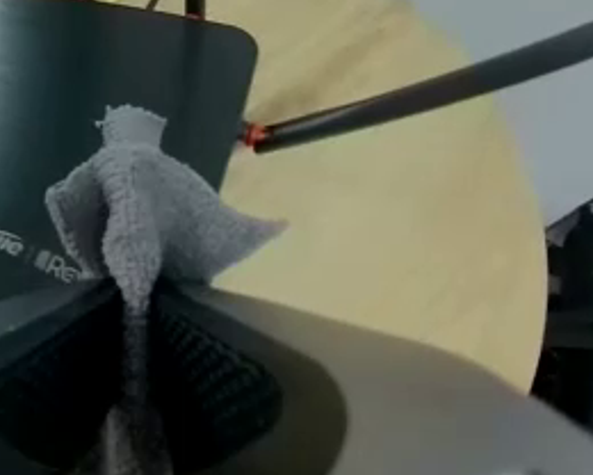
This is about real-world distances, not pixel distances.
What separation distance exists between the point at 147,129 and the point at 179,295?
0.056 m

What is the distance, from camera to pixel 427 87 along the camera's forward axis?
0.132 meters

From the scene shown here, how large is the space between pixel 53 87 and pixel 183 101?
0.065 meters

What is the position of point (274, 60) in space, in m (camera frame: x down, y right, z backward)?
(-0.118, -0.008, -0.223)

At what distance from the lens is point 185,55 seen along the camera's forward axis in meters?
0.148

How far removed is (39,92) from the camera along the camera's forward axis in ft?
0.386

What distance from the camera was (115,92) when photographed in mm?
130

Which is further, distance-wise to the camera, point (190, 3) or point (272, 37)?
point (272, 37)

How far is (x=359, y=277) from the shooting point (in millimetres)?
188

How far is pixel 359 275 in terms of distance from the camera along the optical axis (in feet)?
0.617

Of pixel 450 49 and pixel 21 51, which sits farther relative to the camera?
pixel 450 49

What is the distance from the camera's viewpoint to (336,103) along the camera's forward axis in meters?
0.222

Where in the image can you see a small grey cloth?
(133, 195)

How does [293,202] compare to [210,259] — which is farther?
[293,202]

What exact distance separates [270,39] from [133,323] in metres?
0.215

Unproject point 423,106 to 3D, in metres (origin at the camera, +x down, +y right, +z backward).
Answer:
(-0.046, 0.051, -0.136)

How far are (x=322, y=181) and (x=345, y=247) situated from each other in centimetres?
3.7

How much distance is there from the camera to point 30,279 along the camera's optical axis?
99mm
